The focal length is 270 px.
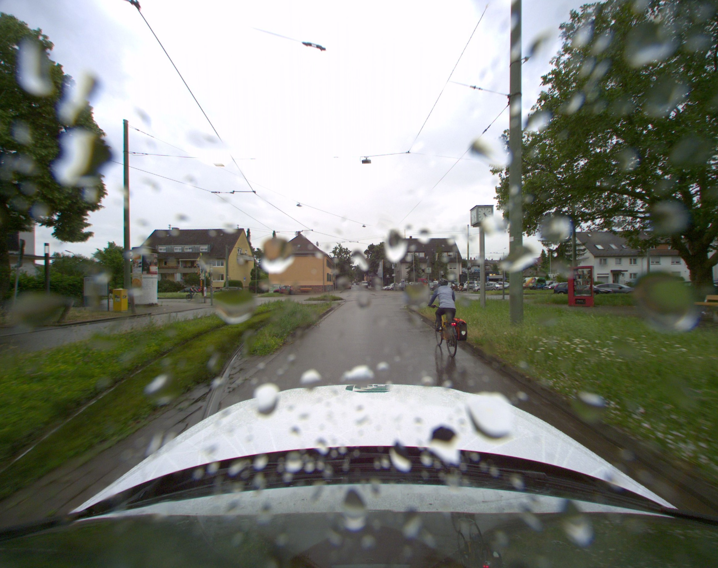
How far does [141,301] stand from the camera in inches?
720

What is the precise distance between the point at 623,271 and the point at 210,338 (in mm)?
68466

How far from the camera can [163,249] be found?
172ft

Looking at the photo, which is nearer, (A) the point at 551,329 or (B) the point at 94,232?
(A) the point at 551,329

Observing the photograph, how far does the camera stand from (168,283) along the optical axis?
4776 cm

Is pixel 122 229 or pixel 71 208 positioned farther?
pixel 122 229

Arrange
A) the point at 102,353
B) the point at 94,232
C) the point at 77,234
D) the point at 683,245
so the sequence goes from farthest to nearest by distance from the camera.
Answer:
the point at 683,245, the point at 94,232, the point at 77,234, the point at 102,353

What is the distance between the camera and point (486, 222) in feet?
39.2

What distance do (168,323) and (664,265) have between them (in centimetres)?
7737

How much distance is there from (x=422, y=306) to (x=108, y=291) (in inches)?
706

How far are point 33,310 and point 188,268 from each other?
138 feet

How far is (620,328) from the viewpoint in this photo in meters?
5.45

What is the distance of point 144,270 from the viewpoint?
18405 mm

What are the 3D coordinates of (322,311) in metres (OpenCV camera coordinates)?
(-2.04, 1.41, 13.03)

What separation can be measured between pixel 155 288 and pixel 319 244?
3438 centimetres

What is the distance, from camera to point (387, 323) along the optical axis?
10.6 m

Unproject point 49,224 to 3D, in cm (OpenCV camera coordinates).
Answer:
(-1523, -276, 1301)

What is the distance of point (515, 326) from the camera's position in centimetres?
654

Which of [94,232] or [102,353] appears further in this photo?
[94,232]

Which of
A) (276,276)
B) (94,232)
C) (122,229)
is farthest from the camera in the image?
(276,276)

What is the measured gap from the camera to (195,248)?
52.3m

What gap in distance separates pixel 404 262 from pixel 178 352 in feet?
214

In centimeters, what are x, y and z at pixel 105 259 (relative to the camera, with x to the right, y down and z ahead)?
(-4410, -392, 4589)
